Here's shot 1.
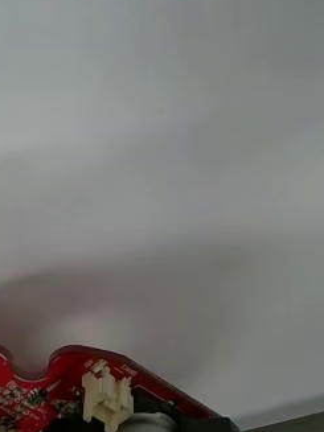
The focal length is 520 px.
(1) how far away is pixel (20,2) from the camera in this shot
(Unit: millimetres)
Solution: 90 millimeters
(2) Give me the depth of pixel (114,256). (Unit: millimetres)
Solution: 122 millimeters
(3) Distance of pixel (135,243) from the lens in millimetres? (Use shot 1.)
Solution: 121 millimeters
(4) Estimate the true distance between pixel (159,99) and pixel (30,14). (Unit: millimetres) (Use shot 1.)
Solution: 30 millimeters
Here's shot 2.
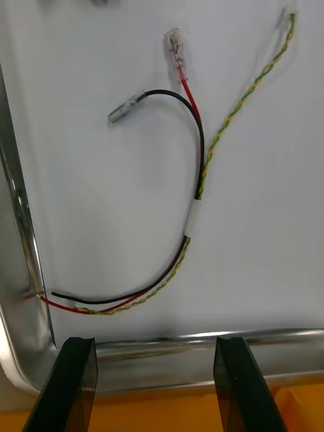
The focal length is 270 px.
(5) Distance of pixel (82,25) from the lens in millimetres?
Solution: 122 millimeters
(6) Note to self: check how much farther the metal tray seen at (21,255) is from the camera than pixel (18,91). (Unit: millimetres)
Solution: 23 millimeters
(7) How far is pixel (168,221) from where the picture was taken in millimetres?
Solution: 159 millimeters
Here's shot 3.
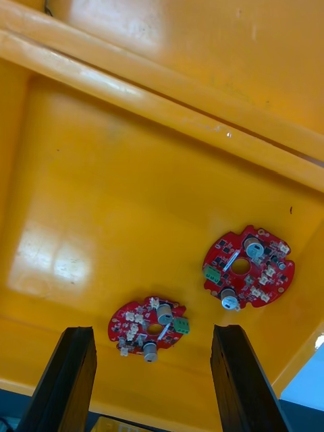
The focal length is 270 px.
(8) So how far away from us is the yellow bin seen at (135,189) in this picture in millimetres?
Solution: 255 millimeters
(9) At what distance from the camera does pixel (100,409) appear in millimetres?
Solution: 276 millimeters
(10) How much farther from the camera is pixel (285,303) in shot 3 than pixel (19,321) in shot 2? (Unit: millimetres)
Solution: 126 millimeters
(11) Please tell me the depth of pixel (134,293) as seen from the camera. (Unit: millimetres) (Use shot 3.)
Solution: 299 millimeters
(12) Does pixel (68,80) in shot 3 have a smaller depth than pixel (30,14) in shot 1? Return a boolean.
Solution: False
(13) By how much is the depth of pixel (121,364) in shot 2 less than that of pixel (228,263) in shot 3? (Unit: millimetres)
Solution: 96 millimeters
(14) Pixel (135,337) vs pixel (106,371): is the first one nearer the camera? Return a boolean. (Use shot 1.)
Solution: False
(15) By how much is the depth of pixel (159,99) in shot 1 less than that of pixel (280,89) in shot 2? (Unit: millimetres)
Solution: 33 millimeters
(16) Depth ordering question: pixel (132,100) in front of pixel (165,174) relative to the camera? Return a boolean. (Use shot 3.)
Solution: True
